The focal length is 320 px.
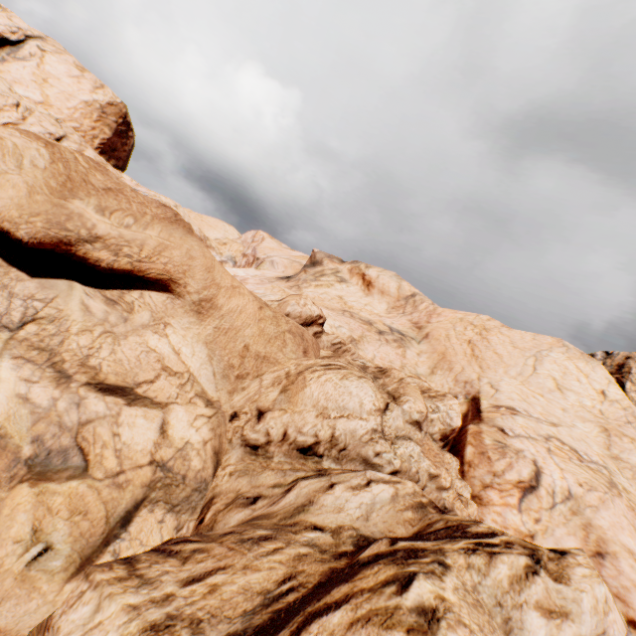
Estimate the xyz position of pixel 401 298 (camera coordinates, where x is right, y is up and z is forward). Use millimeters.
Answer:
(8359, 1929, 31656)

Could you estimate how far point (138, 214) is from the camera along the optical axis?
10930 millimetres

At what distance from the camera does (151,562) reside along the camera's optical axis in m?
4.90

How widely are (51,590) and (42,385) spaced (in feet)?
13.4

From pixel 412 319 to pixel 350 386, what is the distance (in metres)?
20.6

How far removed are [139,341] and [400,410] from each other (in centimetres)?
868

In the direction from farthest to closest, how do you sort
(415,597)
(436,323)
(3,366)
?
(436,323) → (3,366) → (415,597)

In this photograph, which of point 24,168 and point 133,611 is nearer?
point 133,611

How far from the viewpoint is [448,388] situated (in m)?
19.6

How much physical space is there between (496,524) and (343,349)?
10228 millimetres

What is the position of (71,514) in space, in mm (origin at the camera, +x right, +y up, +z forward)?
(-5202, -4135, 6699)

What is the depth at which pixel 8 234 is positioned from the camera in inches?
332

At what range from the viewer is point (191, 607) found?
4.15m

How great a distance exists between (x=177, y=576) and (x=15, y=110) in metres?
51.9

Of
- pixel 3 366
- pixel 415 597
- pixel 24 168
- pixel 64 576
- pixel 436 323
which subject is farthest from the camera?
pixel 436 323

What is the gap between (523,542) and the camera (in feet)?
15.5

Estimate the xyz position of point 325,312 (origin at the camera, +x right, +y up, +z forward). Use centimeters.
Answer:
(51, 37, 2162)

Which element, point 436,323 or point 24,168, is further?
point 436,323

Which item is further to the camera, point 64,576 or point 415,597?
point 64,576

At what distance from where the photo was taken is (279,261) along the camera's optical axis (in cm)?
4297

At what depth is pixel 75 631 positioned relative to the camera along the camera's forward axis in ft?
12.9

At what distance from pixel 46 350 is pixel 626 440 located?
74.5 feet

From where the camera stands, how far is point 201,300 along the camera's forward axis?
37.1ft
